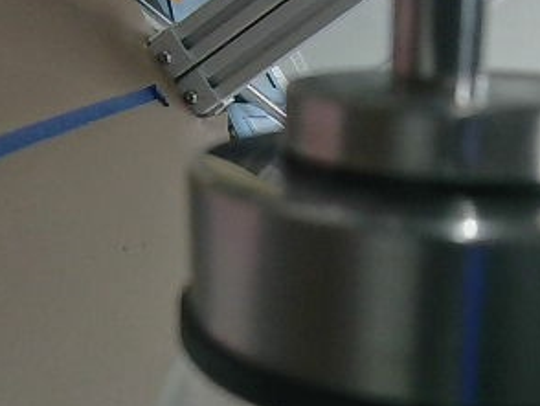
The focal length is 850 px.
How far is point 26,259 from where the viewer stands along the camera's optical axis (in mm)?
380

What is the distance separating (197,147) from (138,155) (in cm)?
8.3

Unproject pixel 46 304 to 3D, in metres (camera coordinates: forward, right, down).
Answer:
(0.375, -0.097, 0.044)

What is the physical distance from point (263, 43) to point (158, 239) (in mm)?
180

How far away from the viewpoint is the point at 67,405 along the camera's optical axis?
1.146ft

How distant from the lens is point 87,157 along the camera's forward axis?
475 millimetres

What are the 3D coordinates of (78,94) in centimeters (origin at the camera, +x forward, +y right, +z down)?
(50.5, -11.1, -6.2)

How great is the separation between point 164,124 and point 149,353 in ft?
0.69

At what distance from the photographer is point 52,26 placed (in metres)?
0.53

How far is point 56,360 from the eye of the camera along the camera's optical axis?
35.8 cm

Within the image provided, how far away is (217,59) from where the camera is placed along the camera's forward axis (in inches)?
23.97

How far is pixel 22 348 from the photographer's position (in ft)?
1.14

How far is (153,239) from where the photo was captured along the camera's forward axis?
1.592ft

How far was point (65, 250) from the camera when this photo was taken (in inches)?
16.10

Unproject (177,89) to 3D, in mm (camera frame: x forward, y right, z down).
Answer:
(622, -66, -81)
